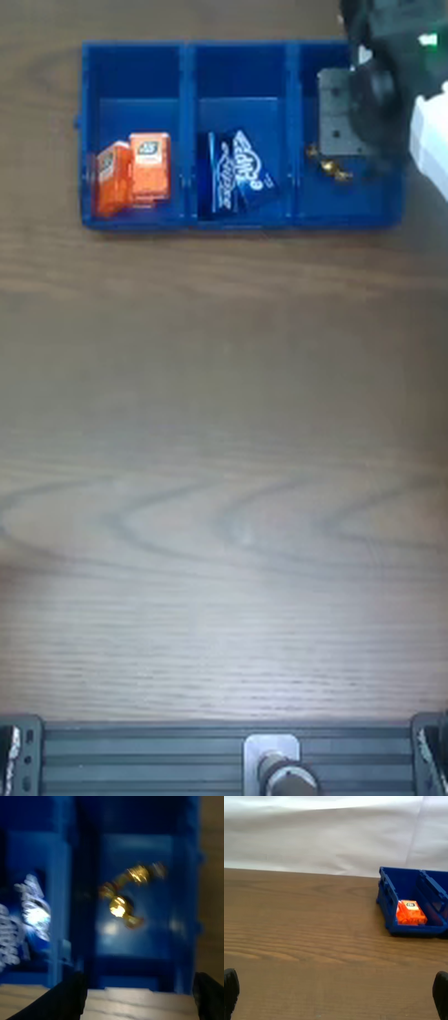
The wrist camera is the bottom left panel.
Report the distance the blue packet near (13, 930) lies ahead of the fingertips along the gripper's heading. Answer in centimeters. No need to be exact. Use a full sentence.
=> The along-axis distance from the fingertips to the blue packet near (13, 930) works out to 8 cm.
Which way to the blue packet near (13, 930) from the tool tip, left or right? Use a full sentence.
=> From the hand's current position, the blue packet near (13, 930) is to the left.
